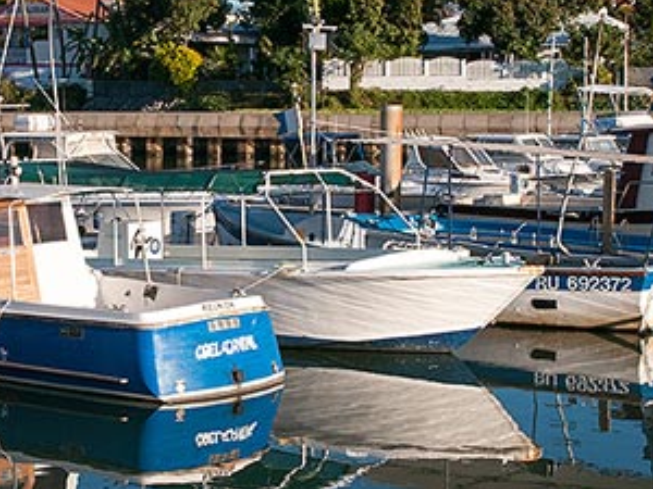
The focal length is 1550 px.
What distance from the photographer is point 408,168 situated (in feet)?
115

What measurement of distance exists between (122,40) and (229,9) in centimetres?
583

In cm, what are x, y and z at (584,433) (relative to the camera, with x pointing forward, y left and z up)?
(1745, -281, -207)

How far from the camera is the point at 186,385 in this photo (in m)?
17.2

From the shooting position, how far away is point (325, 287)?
67.1 ft

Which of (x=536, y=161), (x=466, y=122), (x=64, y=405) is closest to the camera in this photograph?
(x=64, y=405)

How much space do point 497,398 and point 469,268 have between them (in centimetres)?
217

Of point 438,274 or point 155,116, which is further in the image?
point 155,116

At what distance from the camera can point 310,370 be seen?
2027cm

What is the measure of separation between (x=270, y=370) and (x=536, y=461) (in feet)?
11.0

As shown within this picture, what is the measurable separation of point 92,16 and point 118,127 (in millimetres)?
15148

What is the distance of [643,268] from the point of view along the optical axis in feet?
73.2

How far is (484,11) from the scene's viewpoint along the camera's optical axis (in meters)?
63.5

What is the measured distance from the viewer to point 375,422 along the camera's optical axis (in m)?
17.5

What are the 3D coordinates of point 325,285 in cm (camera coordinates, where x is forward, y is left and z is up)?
(2045, 2, -54)

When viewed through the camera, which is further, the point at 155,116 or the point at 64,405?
the point at 155,116

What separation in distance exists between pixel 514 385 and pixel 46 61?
52096 millimetres

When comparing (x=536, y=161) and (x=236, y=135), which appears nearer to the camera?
(x=536, y=161)

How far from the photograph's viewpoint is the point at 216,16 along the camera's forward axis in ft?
217

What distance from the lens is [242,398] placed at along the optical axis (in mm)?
17866

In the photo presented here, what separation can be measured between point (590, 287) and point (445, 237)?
138 inches

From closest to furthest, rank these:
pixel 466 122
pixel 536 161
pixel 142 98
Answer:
pixel 536 161, pixel 466 122, pixel 142 98

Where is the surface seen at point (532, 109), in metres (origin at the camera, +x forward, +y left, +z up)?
(56.90, -7.34, 4.86)
